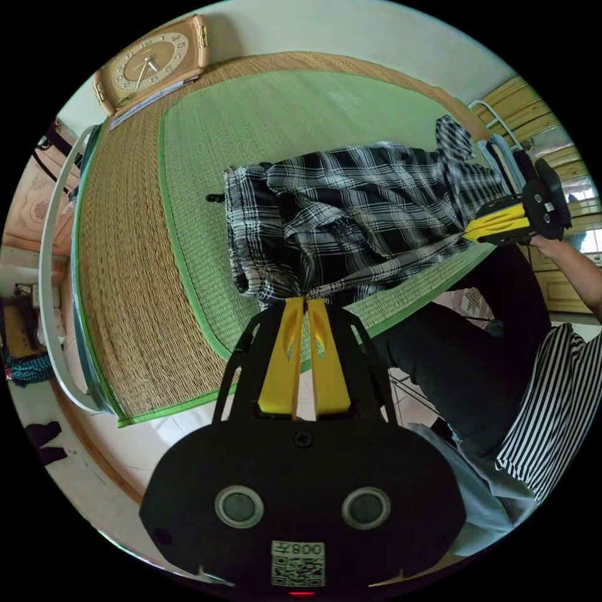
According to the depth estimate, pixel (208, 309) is 0.34 meters from the camera.
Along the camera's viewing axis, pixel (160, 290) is 0.33 meters out.
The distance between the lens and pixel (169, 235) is 0.33 meters.
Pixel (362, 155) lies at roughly 0.32 meters from the camera.
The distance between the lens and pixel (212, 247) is 0.34 meters.
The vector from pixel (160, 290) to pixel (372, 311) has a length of 0.49 meters.
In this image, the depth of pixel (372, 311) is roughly 0.37 meters.
